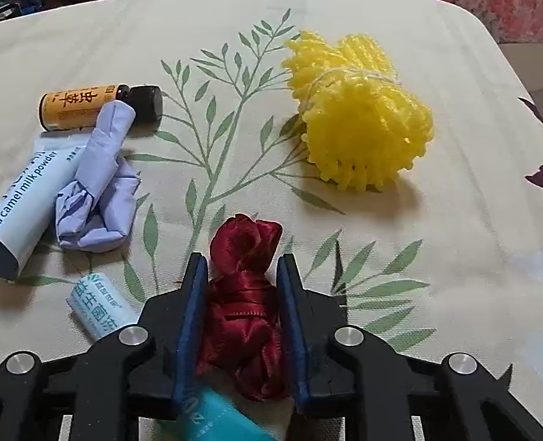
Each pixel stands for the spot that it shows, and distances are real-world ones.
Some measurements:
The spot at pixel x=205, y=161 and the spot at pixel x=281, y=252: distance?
6.0 cm.
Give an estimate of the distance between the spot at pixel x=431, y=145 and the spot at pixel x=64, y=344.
19.3 cm.
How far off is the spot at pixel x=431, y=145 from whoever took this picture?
18.0 cm.
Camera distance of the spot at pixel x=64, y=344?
12.4 cm.
